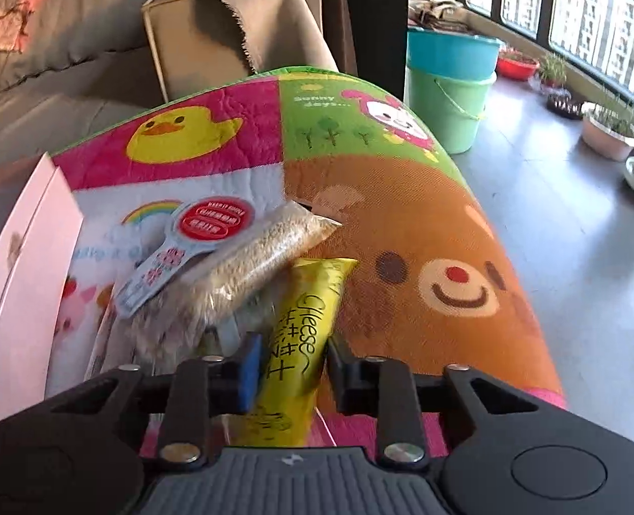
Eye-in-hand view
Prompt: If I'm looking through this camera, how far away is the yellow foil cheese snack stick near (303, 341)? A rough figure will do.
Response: Around 5 inches

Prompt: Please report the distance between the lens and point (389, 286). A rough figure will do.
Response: Around 8 inches

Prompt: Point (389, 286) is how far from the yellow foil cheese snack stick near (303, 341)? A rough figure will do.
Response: Around 3 inches

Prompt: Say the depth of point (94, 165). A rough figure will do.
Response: Around 12 inches

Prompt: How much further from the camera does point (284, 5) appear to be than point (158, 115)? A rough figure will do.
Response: Around 4 inches

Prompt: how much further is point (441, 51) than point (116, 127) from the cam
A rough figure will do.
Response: Around 25 inches

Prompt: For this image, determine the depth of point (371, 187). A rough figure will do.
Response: Around 10 inches

